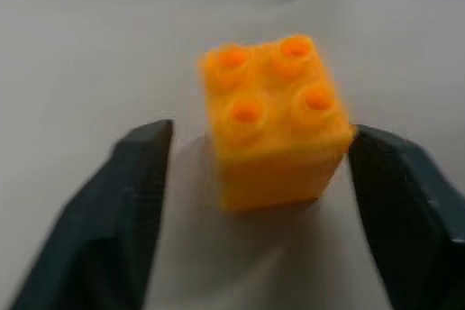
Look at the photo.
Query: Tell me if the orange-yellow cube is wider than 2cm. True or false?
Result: True
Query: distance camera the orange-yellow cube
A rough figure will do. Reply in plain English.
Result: That's 8cm.
